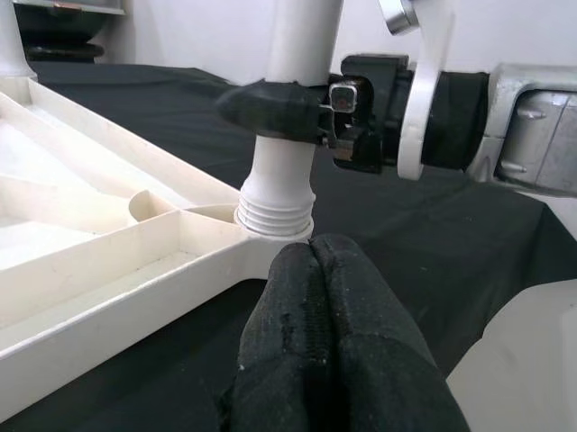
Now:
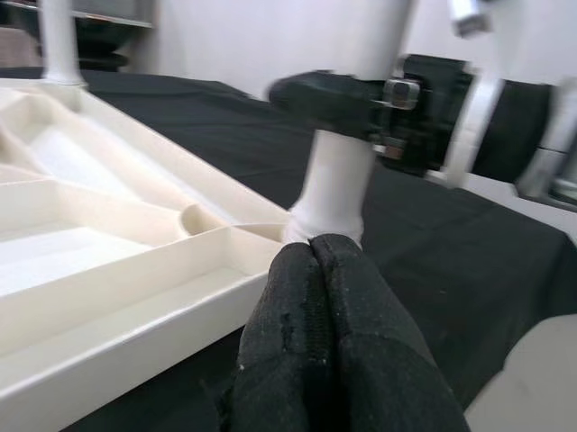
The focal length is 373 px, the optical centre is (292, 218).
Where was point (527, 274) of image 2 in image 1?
[505, 247]
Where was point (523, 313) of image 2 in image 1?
[500, 287]
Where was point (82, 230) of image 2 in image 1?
[29, 224]
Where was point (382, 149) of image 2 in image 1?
moved
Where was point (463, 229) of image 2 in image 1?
[441, 204]
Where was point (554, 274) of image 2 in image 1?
[535, 245]
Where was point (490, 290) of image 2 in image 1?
[465, 265]
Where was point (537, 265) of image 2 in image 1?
[516, 237]
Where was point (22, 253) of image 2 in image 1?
out of view
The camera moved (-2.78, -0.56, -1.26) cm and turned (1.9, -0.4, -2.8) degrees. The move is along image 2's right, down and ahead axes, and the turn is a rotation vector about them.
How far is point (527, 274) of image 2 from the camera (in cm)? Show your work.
Same point in image 1: (505, 247)
Lens distortion: small
Without the rotation = (505, 247) rotated by (-1.9, 0.4, 2.8) degrees = (507, 270)
Parallax in x = 507 - 527 = -20 px
Pixels from centre = 507 - 292 = 215 px
Depth = (focal length * move right - pixels from centre * move ahead) / parallax = (373 * (-2.78) - 215 * (-1.26)) / (-20) = (-1036.94 - (-270.9)) / (-20) = -766.04 / (-20) = 38.3 cm
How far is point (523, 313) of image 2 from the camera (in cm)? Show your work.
Same point in image 1: (500, 287)
Lens distortion: small
Without the rotation = (500, 287) rotated by (-1.9, 0.4, 2.8) degrees = (501, 310)
Parallax in x = 501 - 523 = -22 px
Pixels from centre = 501 - 292 = 209 px
Depth = (focal length * move right - pixels from centre * move ahead) / parallax = (373 * (-2.78) - 209 * (-1.26)) / (-22) = (-1036.94 - (-263.34)) / (-22) = -773.6 / (-22) = 35.2 cm
